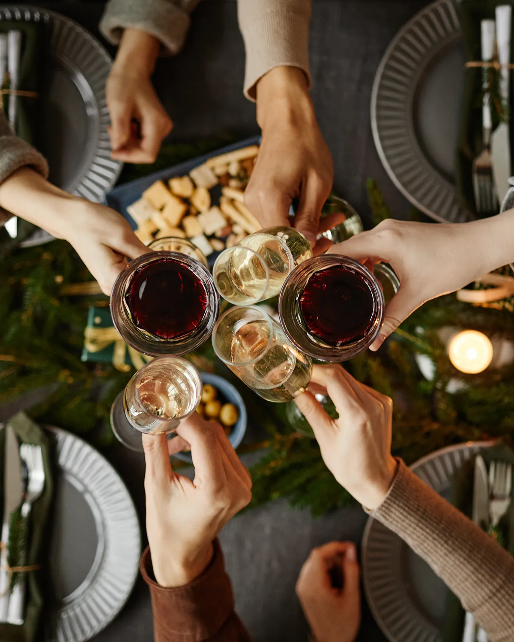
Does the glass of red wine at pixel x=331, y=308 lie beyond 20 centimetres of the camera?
yes
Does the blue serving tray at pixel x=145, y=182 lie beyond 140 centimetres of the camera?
no
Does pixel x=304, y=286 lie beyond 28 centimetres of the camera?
yes
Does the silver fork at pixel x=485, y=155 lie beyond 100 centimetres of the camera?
no
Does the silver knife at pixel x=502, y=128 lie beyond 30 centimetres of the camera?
yes
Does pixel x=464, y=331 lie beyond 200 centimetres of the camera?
no
